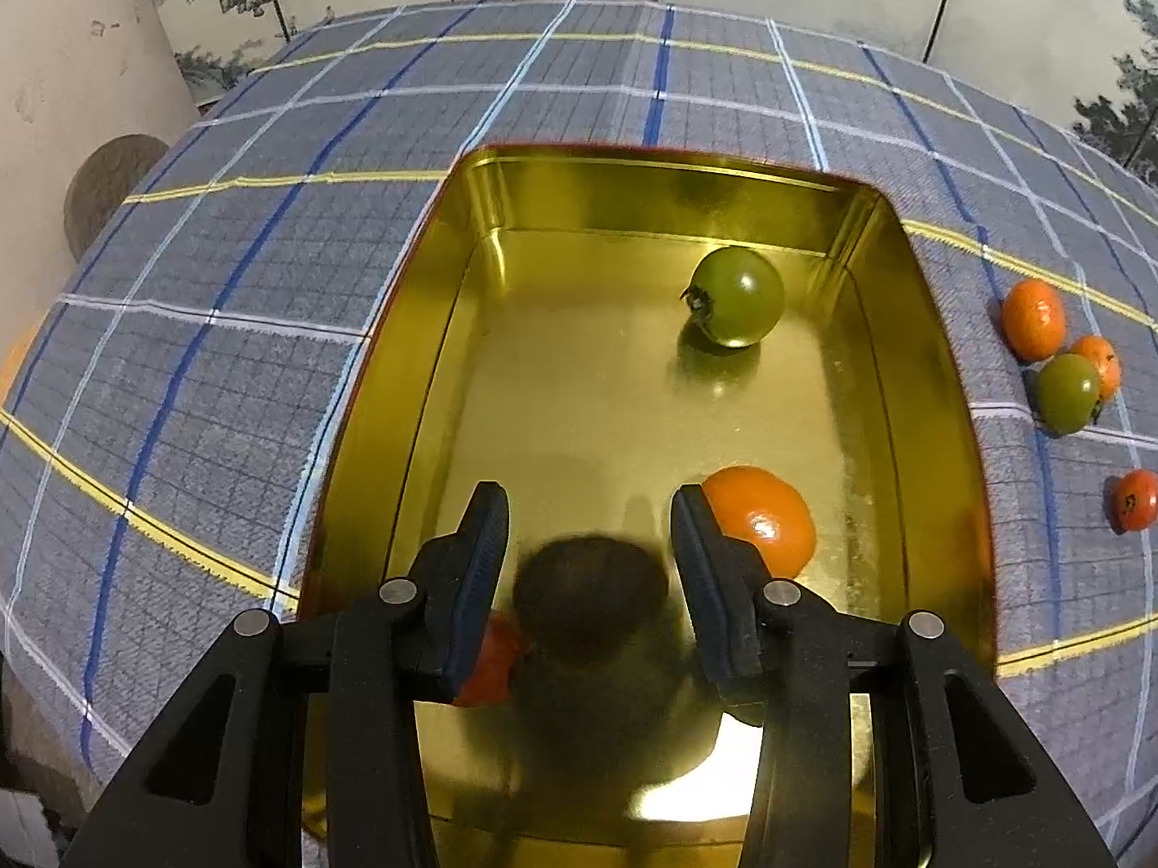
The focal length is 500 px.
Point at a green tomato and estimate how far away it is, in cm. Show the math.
Location: (736, 297)
Endpoints: (694, 270), (776, 325)
Span in pixels = sqrt((776 - 694)^2 + (325 - 270)^2) = 99 px
True span ≈ 3.6 cm
Distance from the camera = focal length * true span / span in pixels = 500 * 3.6 / 99 = 18.2 cm
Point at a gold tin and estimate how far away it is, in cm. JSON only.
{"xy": [585, 189], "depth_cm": 19.9}
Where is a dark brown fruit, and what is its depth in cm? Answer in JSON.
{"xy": [589, 597], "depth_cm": 14.3}
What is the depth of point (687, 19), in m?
0.395
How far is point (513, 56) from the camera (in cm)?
34.3
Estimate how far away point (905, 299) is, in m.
0.158
